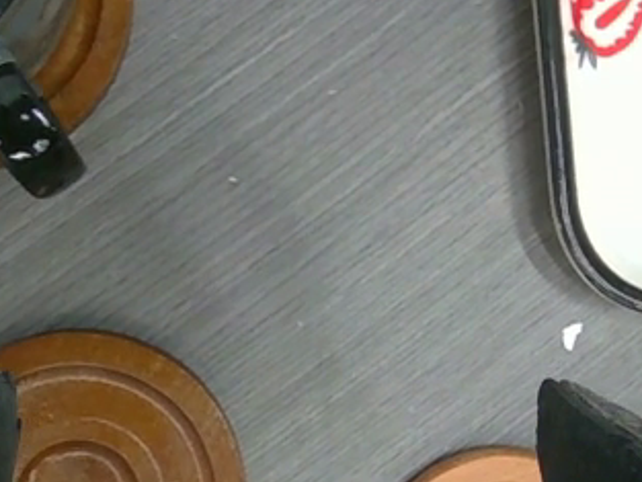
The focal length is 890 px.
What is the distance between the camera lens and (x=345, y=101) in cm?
30.1

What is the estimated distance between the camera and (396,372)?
306mm

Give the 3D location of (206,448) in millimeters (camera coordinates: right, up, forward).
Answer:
(-38, -68, 284)

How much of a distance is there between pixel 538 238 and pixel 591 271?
0.074ft

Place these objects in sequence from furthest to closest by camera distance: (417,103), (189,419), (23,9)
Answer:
(417,103), (189,419), (23,9)

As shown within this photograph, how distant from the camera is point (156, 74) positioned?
0.29m

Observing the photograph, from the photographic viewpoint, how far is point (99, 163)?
287 millimetres

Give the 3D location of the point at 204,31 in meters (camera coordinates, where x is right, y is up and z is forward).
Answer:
(-0.039, 0.068, 0.293)

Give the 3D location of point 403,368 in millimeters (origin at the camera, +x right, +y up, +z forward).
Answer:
(28, -44, 306)

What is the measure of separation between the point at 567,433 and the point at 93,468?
189mm

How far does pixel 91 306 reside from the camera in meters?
0.29

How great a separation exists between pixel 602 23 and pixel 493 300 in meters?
0.10

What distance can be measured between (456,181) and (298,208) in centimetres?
5.6

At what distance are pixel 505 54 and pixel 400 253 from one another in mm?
77

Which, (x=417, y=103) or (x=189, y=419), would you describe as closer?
(x=189, y=419)

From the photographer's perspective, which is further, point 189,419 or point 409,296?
point 409,296

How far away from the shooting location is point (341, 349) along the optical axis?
30.2 centimetres

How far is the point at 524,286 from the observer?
1.028ft

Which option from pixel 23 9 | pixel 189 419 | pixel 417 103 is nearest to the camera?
pixel 23 9

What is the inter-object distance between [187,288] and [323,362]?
5.2cm

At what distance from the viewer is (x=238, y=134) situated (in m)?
0.29

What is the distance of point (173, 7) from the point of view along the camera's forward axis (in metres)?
0.29
